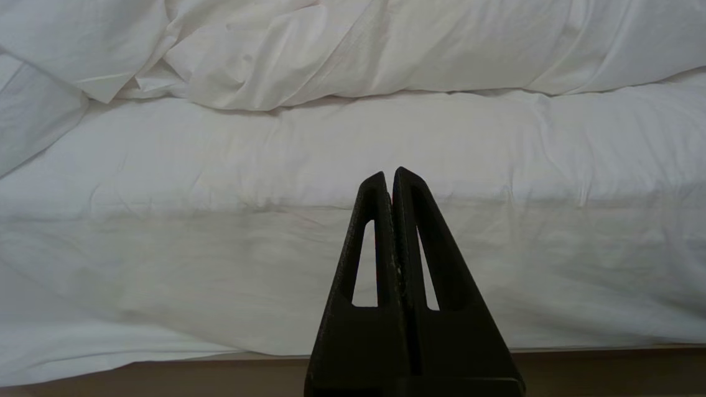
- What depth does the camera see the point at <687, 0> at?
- ~45.3 centimeters
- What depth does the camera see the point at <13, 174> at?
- ~41.6 centimeters
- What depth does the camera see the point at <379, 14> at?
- ~42.1 centimeters
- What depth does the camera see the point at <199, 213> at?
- ~40.9 centimeters
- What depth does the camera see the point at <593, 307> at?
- ~44.9 centimeters
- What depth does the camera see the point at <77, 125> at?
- ~44.5 centimeters
